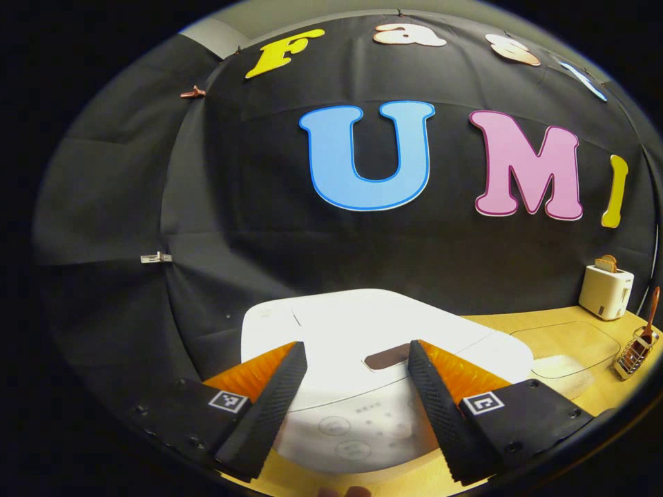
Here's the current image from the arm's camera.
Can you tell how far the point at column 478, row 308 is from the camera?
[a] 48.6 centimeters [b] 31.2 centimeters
b
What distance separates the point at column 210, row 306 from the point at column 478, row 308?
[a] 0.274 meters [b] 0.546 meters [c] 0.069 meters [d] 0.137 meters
b
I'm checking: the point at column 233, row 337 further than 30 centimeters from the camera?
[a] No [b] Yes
b
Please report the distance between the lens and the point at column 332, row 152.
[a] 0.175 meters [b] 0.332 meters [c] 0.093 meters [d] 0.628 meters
b
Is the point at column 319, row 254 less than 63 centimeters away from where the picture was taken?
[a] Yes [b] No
a
